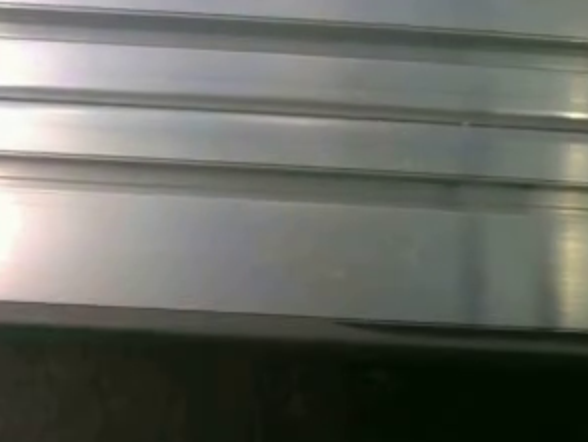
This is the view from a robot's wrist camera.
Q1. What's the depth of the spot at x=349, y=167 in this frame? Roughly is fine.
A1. 22cm

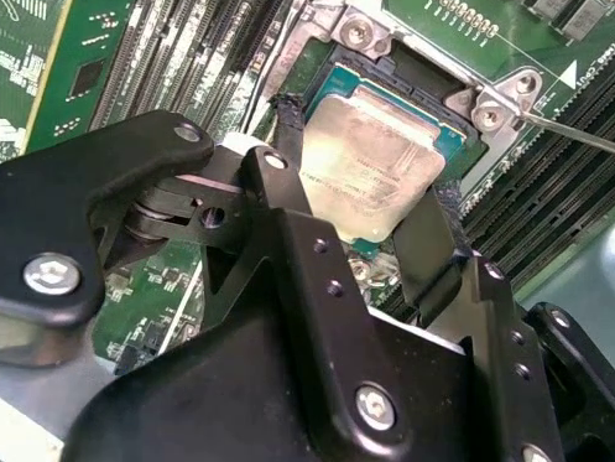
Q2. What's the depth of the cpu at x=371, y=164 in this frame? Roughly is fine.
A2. 14cm

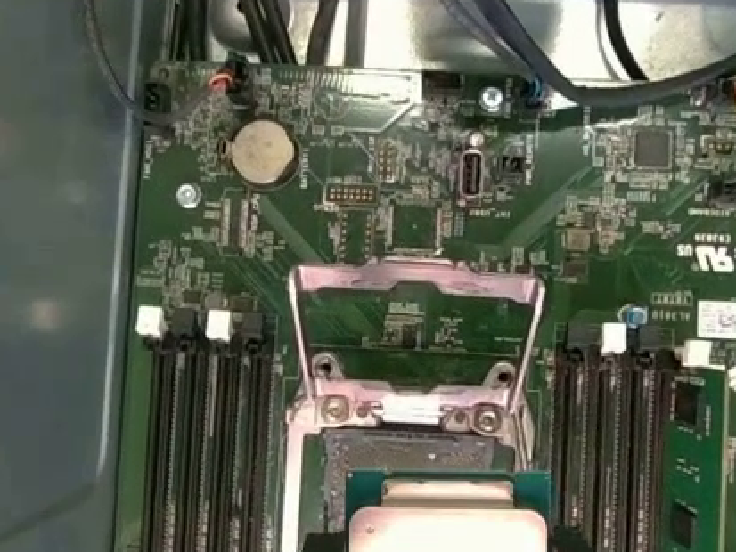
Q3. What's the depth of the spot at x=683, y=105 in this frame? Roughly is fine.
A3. 22cm

